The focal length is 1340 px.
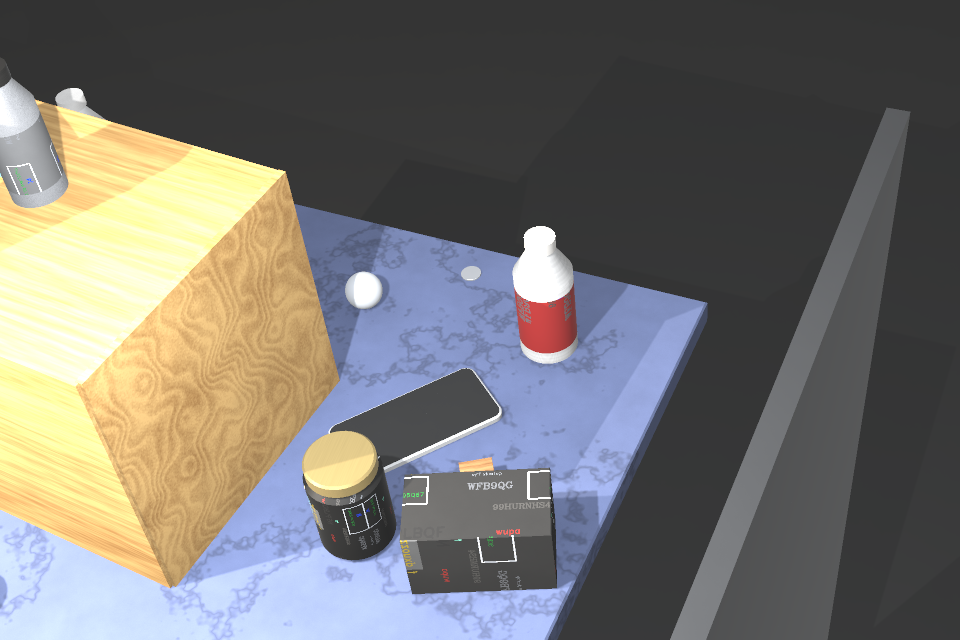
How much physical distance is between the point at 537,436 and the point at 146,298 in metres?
0.407

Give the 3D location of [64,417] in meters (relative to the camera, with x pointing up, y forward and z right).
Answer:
(-0.077, 1.058, -0.329)

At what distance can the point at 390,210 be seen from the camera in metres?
2.628

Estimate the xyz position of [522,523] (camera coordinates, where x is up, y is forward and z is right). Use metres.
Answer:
(-0.170, 1.114, 0.035)

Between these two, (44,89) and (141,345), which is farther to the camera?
(44,89)

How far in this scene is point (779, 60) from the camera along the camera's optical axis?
112.17 inches

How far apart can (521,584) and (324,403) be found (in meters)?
0.303

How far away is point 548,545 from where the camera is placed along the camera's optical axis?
1113 mm

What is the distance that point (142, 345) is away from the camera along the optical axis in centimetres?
105.9

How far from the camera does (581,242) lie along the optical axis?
2507 mm

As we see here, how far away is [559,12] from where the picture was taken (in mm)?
3065

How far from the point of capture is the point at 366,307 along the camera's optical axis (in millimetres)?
1414

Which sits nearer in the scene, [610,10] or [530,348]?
[530,348]

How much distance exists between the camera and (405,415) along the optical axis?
1.306m

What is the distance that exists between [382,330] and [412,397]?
4.37 inches

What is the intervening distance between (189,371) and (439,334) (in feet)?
1.101

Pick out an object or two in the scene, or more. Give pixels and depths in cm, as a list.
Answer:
- ball (363,290): 140.1 cm
- box (479,531): 111.2 cm

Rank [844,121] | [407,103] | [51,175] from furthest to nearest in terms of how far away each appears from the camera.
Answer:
[407,103]
[844,121]
[51,175]
